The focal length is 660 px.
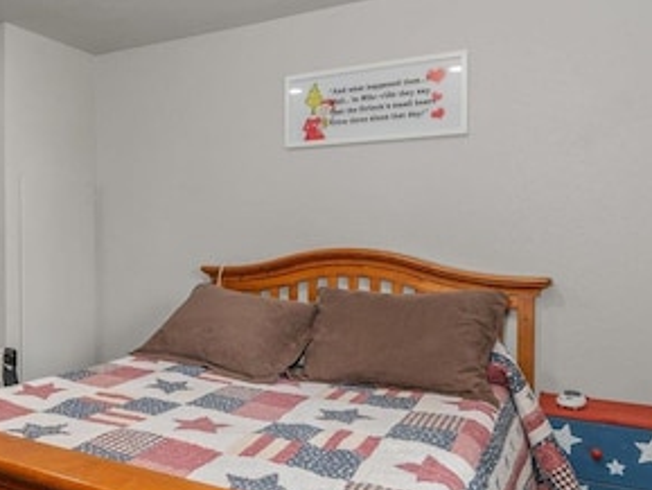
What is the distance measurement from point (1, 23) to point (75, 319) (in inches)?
61.2

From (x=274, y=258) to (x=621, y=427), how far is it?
1.49 metres

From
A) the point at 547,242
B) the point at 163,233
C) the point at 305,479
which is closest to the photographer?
the point at 305,479

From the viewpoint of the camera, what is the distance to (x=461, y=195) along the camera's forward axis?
9.57 ft

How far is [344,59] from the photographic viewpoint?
3.09 meters

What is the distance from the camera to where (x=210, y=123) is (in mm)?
3307

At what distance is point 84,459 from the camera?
44.0 inches

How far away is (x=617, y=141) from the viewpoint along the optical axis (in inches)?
107

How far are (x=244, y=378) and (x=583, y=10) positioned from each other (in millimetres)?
1864

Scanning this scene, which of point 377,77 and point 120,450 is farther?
point 377,77

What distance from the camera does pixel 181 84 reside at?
11.0ft

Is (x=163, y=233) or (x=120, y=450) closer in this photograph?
(x=120, y=450)

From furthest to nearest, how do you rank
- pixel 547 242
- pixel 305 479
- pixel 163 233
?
pixel 163 233 > pixel 547 242 > pixel 305 479

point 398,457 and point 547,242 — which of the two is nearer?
point 398,457

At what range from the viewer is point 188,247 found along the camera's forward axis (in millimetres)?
3344

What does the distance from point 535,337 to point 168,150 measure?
6.28 feet

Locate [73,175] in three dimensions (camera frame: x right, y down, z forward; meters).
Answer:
(-1.37, -0.38, 3.37)

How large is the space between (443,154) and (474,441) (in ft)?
4.58

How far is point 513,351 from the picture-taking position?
2.80 metres

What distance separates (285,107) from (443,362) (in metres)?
1.44

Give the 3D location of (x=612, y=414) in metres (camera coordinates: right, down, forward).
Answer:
(0.90, 0.56, 2.47)

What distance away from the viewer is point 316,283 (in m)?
3.06

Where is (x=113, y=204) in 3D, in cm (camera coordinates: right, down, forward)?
(-118, -23, 350)
